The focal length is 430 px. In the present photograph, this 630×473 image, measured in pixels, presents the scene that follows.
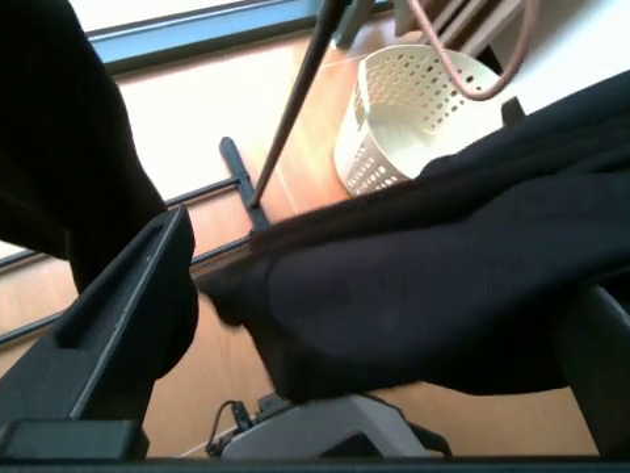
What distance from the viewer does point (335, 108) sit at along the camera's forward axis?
1.310 meters

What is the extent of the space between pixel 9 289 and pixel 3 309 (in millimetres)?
46

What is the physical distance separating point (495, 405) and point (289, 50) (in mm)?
1215

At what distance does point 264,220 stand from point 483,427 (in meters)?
0.831

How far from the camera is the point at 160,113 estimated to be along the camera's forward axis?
1.167m

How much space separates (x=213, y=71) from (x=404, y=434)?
3.522ft

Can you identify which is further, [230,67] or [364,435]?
[230,67]

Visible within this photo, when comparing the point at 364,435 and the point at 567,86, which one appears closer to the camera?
the point at 364,435

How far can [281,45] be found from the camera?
1319 millimetres

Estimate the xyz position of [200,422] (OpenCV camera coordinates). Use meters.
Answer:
(-0.274, 0.443, 1.013)

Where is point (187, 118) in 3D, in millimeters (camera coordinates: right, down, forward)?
(-354, -325, 1180)

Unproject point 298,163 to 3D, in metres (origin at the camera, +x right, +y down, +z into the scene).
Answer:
(-0.048, -0.211, 1.234)

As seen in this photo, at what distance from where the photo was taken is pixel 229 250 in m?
1.119

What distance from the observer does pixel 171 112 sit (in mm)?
1175

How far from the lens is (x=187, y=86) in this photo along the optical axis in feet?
3.957

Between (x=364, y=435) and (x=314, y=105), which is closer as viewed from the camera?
(x=364, y=435)

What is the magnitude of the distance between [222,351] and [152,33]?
87.2cm

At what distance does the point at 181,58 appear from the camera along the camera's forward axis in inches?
47.92

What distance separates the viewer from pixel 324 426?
0.837 metres

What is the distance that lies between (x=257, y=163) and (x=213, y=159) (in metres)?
0.122

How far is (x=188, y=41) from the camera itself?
3.869ft
